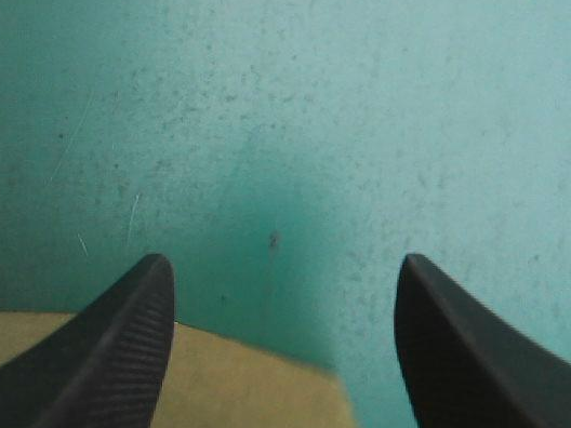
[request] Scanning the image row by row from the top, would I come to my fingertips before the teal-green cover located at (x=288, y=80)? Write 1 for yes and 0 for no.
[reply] 0
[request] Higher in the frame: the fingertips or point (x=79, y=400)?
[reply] the fingertips
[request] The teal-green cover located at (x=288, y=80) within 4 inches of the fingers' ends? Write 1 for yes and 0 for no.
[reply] 0
